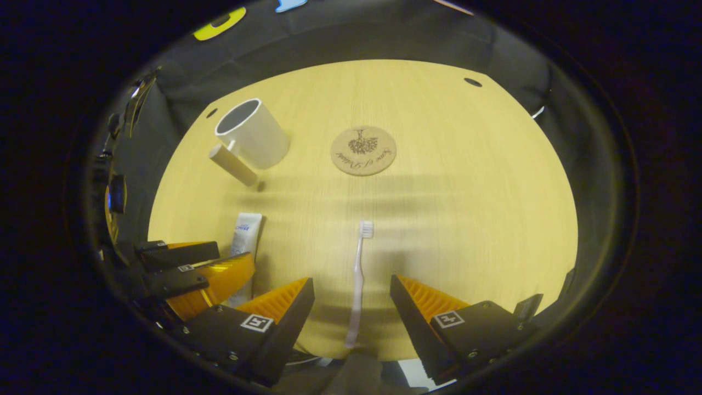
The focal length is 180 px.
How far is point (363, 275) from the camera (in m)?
0.191
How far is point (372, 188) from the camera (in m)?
0.227
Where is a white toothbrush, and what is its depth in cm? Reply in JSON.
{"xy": [366, 224], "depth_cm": 20.9}
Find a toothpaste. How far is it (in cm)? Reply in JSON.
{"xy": [244, 240], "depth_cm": 20.4}
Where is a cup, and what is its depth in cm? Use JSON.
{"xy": [249, 132], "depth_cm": 18.7}
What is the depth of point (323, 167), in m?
0.249
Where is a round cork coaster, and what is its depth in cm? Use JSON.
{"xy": [364, 148], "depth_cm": 24.8}
